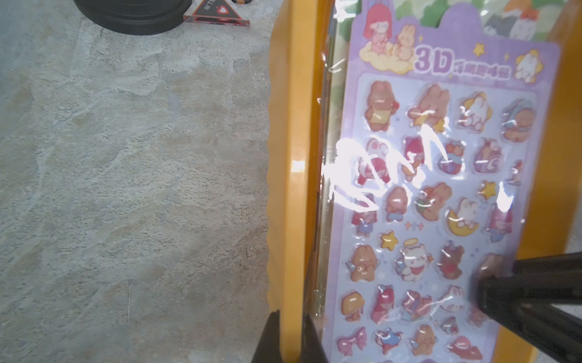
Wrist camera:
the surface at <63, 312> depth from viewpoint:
14.3 centimetres
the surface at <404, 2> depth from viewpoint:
9.4 centimetres
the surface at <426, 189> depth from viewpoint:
11.2 centimetres
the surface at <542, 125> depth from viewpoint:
10.8 centimetres
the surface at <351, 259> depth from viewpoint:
11.8 centimetres
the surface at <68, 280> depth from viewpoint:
14.9 centimetres
